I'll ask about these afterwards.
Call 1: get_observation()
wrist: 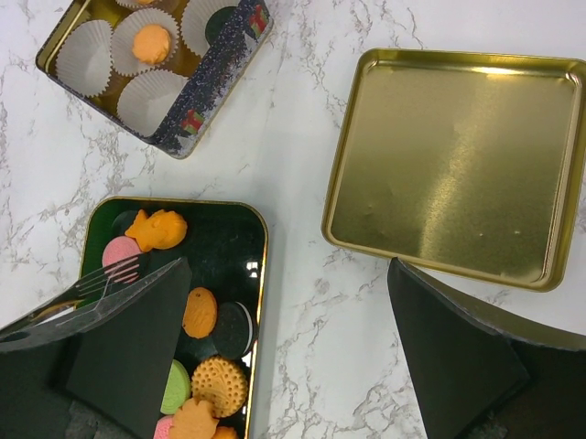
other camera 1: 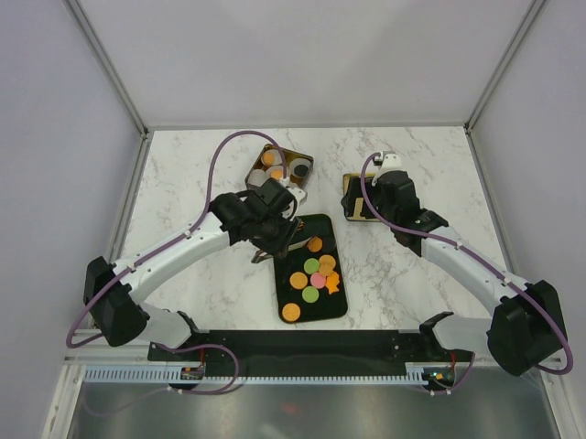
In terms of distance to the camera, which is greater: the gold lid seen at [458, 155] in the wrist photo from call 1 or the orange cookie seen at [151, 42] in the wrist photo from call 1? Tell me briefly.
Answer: My answer is the orange cookie.
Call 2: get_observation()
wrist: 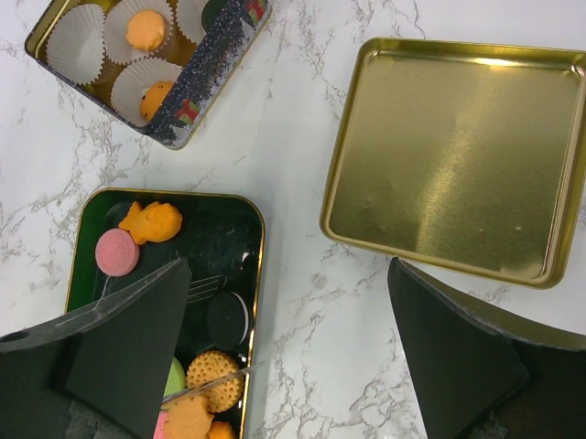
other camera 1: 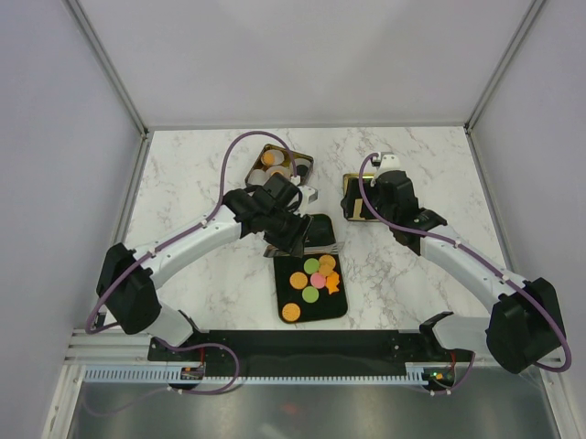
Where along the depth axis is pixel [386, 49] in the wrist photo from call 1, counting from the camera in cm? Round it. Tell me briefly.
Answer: About 30 centimetres from the camera.
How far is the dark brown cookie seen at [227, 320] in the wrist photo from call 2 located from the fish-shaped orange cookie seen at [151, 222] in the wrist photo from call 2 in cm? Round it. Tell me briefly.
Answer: Around 11 centimetres.
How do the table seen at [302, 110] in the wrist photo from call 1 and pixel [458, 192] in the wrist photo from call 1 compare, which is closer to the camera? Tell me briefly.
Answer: Pretty sure it's pixel [458, 192] in the wrist photo from call 1.
